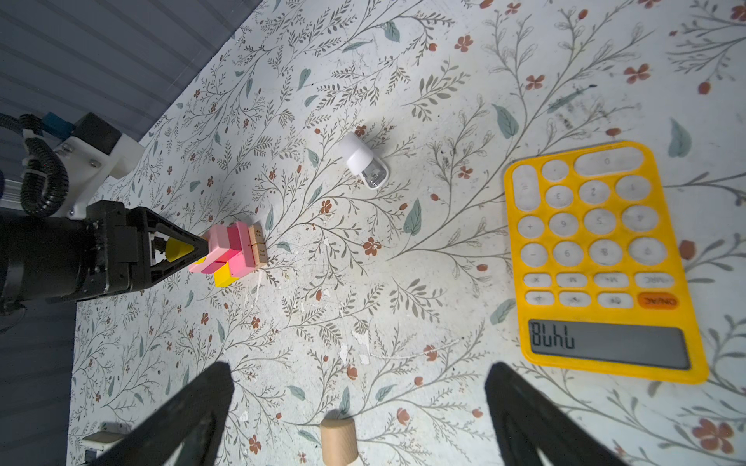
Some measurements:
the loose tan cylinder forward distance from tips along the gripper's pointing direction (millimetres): 68
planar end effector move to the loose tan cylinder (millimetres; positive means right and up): (-17, -178)
